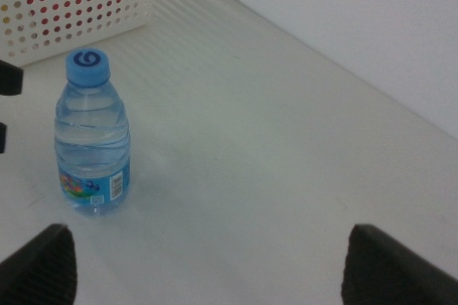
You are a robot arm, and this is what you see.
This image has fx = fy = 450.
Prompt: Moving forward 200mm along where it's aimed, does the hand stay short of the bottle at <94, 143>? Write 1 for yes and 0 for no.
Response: 1

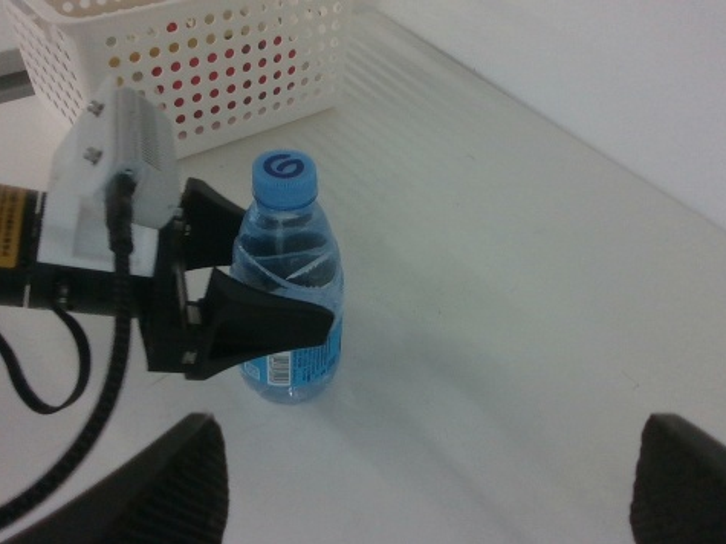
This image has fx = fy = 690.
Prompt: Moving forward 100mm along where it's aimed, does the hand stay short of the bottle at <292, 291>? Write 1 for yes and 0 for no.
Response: 1

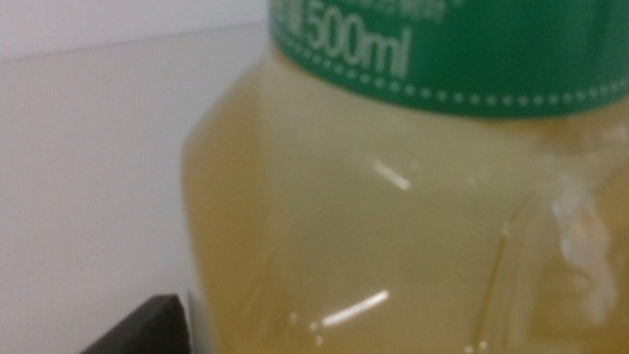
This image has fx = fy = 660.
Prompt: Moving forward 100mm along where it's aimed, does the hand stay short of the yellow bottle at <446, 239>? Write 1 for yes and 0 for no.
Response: 1

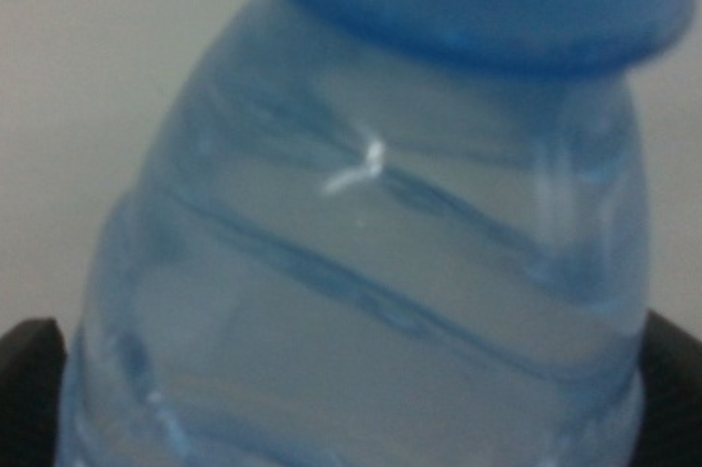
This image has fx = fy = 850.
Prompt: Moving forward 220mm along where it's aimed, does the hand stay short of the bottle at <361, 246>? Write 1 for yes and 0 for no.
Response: 0

